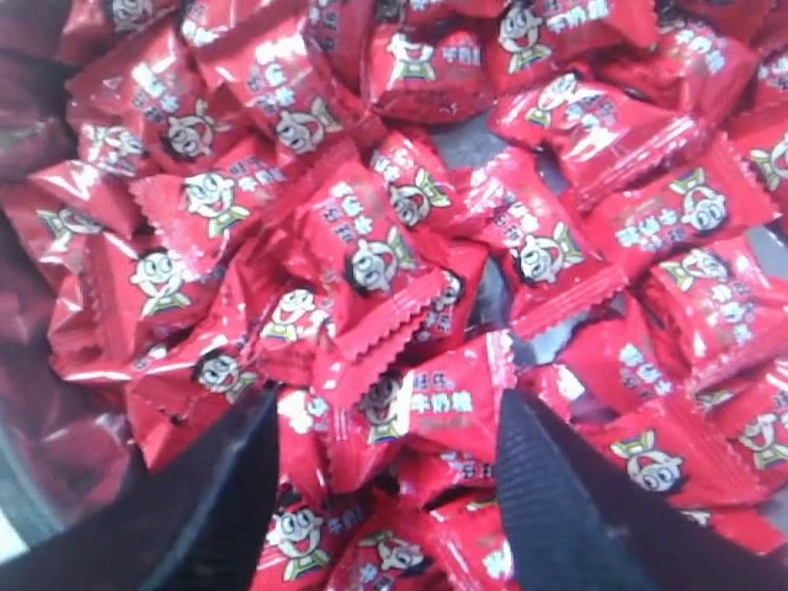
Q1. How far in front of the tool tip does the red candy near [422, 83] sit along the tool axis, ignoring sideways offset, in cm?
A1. 4 centimetres.

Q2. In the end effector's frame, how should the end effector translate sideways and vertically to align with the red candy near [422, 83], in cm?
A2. 1 centimetre right / 6 centimetres up.

